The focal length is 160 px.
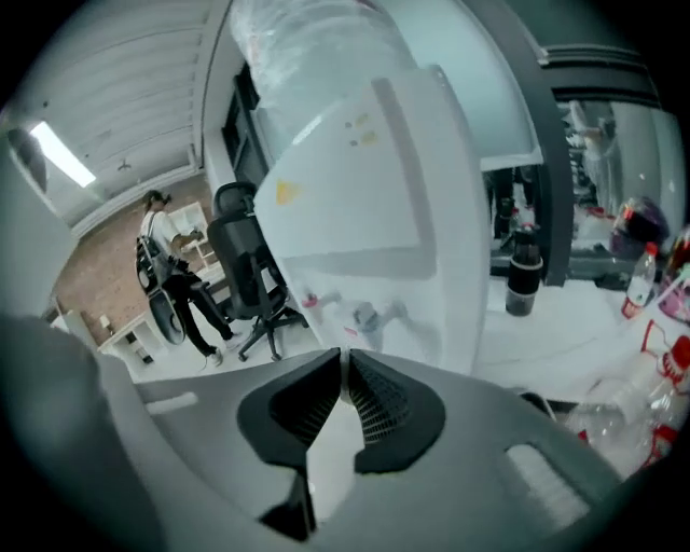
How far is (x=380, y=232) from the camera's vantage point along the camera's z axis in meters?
0.10

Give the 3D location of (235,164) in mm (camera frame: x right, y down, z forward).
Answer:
(-1393, -1392, 1599)

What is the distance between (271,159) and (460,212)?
1663 millimetres

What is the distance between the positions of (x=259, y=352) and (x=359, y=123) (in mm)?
1511

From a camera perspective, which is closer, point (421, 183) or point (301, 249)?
point (421, 183)

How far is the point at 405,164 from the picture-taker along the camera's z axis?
6.9 centimetres

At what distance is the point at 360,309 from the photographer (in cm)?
13.8

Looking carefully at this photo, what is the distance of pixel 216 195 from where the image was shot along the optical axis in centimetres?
66.6

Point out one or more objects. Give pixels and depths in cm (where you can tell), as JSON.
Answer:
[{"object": "dispenser", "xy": [355, 205], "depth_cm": 10.3}, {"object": "person", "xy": [174, 281]}, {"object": "black bottle", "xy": [523, 286]}]

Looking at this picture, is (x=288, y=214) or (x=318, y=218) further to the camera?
(x=288, y=214)

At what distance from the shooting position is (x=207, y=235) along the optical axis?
640mm

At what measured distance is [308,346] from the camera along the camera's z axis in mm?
1141

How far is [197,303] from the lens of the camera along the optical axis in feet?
2.99

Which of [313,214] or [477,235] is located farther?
[313,214]

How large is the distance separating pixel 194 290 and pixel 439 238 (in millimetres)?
1281

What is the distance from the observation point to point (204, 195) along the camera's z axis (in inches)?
89.62

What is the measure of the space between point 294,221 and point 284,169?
5.3 cm

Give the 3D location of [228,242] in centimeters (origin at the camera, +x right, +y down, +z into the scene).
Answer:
(-60.8, -16.7, 72.8)
